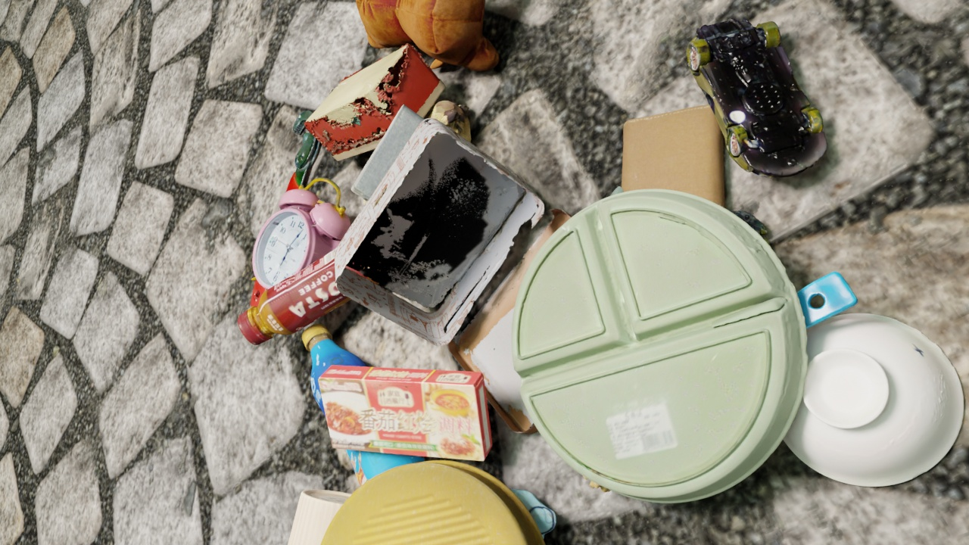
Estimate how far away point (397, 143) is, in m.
0.728
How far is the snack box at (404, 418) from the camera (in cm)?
61.9
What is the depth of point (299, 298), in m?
0.740
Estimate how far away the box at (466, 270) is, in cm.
64.4
